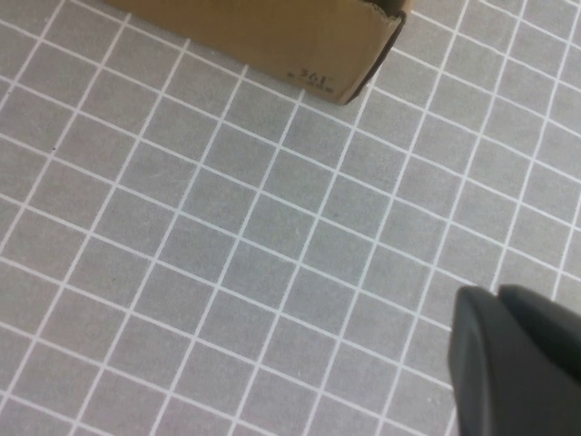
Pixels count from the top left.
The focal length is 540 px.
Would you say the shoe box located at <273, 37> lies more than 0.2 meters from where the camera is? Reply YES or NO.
YES

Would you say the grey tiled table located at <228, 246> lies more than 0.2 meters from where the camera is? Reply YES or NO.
YES

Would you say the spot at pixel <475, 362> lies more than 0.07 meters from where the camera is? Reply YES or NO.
YES

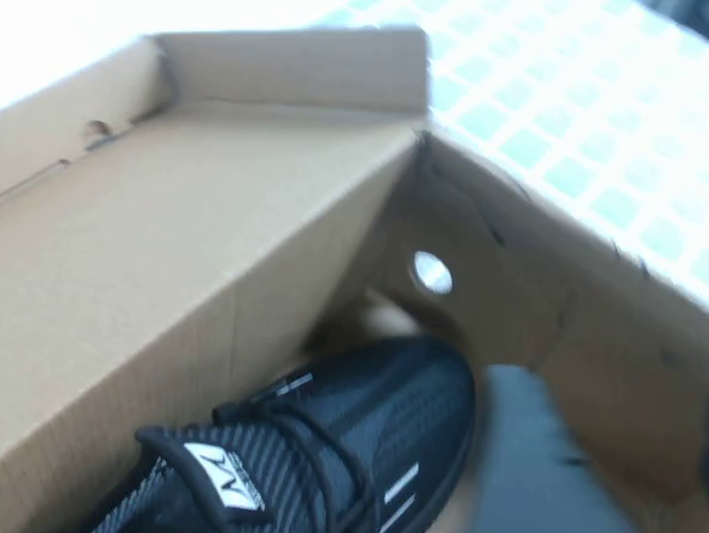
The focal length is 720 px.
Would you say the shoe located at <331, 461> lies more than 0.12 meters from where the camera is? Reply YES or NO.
YES

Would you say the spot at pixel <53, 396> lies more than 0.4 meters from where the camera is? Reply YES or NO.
NO

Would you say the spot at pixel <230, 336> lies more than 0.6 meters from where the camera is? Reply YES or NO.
NO

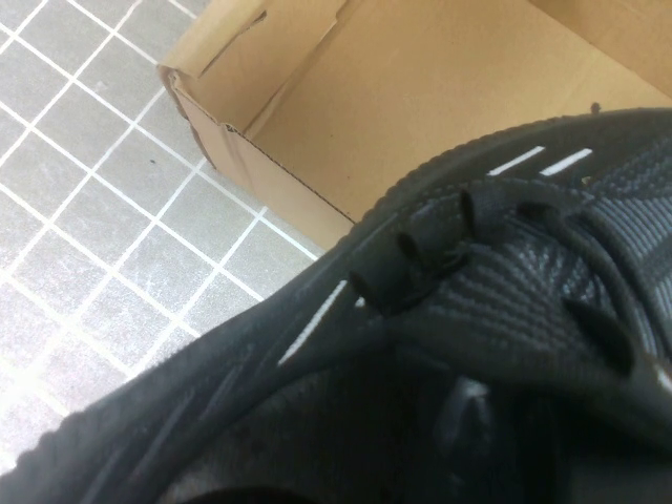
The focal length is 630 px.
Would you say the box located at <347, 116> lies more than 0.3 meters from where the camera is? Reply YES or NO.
YES

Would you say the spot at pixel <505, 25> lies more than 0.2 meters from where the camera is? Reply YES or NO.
YES

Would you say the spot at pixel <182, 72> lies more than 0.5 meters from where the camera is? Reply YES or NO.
NO

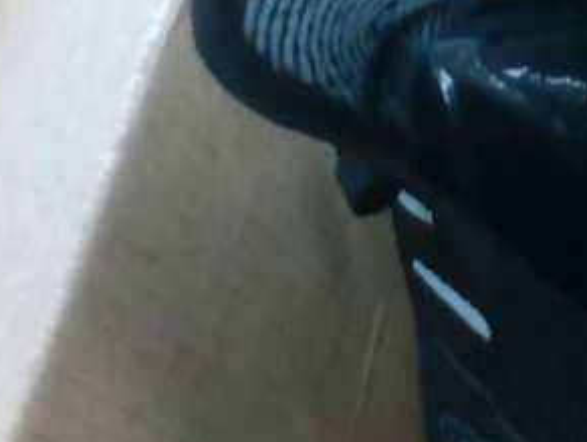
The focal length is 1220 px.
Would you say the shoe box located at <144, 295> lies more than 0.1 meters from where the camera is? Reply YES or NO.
YES

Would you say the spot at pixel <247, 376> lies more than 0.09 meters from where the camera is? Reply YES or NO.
YES

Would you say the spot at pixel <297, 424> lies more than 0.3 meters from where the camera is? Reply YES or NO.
NO

